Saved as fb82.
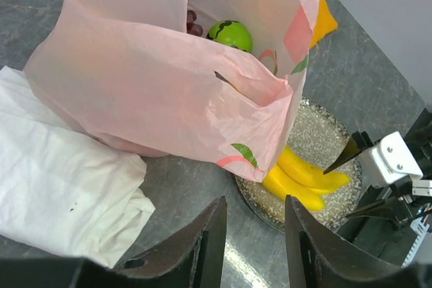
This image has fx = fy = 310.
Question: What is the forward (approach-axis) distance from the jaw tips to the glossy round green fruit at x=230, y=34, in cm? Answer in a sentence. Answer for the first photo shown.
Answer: Along where the gripper points, the separation between its tips and the glossy round green fruit at x=230, y=34 is 41.5 cm.

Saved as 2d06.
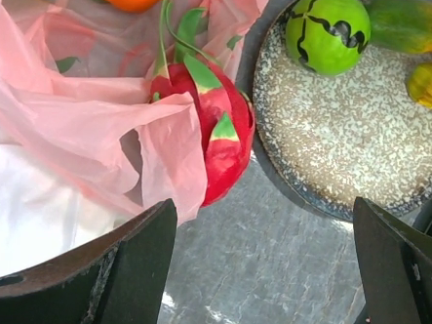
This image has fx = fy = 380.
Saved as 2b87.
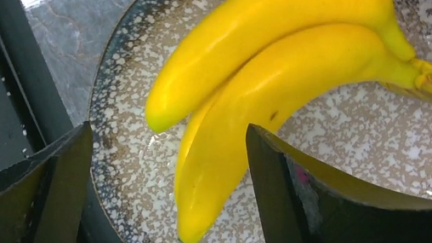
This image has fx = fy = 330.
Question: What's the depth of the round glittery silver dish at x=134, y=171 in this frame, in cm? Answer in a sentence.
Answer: In camera coordinates, the round glittery silver dish at x=134, y=171 has a depth of 24.8 cm.

